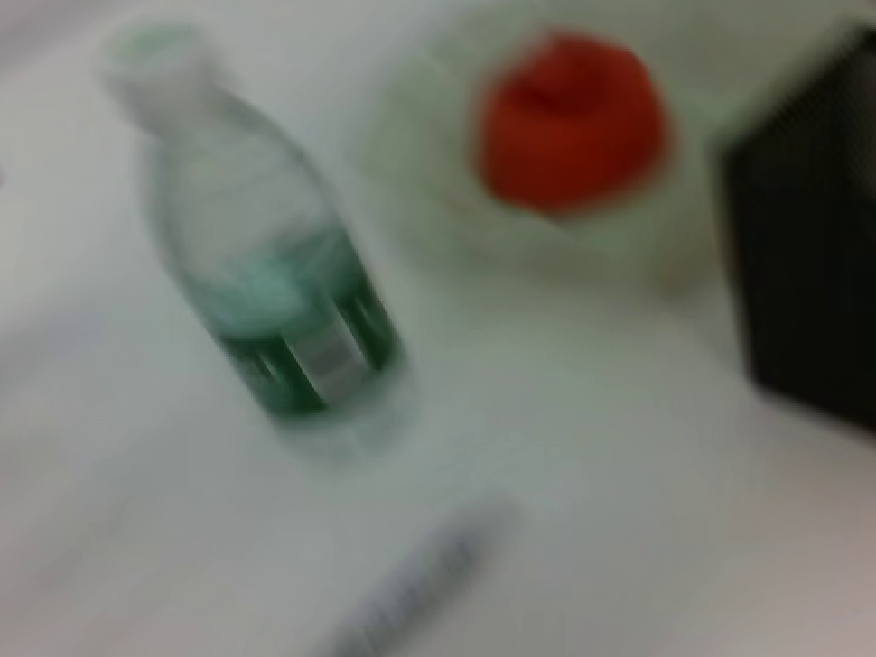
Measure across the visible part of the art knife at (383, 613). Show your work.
Real size ≈ 1.9 cm
Endpoints: (369, 598), (407, 639)
Apparent size = √((407 − 369)² + (639 − 598)²) = 56 px
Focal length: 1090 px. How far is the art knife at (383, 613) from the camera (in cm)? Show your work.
Depth = focal length × real size ÷ apparent size = 1090 × 1.9 ÷ 56 = 37.0 cm
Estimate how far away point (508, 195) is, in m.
0.47
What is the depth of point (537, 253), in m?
0.45
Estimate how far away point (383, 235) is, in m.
0.49
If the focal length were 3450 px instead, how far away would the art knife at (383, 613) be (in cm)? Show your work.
Depth = focal length × real size ÷ apparent size = 3450 × 1.9 ÷ 56 = 117.1 cm
